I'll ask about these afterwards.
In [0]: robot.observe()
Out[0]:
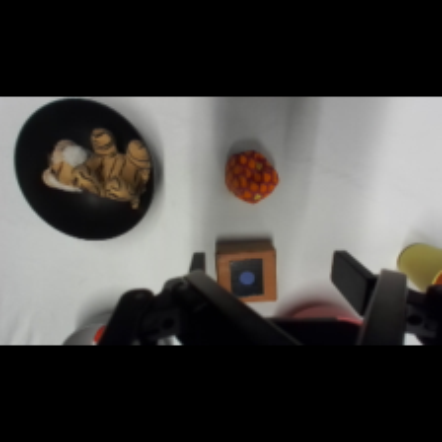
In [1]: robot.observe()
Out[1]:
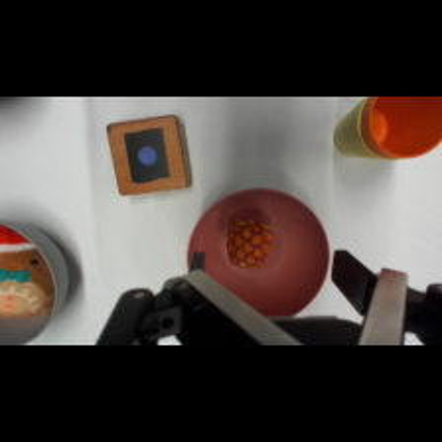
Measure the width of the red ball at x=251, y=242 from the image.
about 6.1 centimetres

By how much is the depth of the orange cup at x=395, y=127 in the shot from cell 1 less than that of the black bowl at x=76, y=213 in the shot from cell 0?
5.8 centimetres

